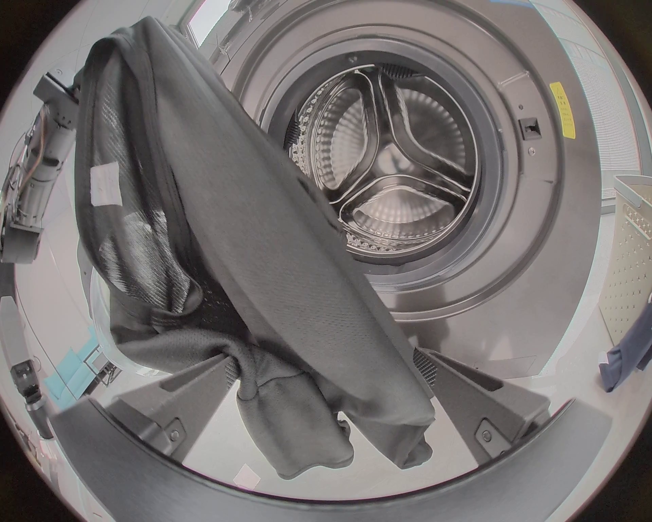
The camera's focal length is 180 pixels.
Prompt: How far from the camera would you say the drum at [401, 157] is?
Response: 0.379 m from the camera.

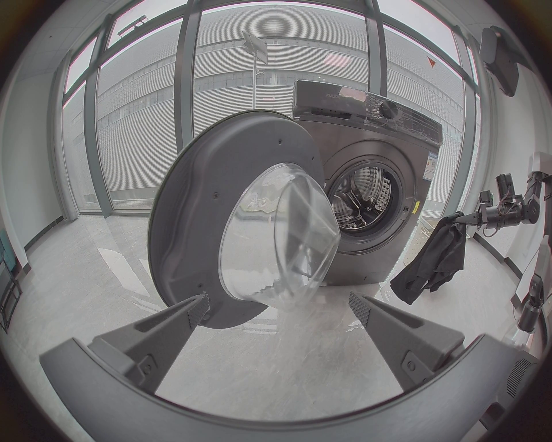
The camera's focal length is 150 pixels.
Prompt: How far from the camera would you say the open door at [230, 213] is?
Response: 0.185 m from the camera.

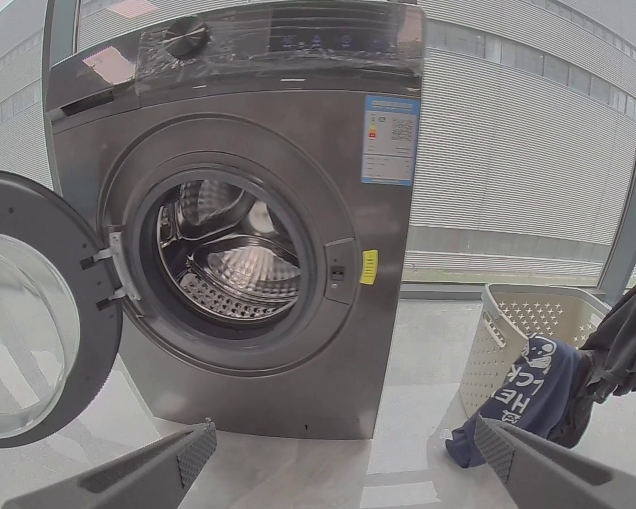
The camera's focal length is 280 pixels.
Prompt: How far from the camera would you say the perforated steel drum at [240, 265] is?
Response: 0.731 m from the camera.

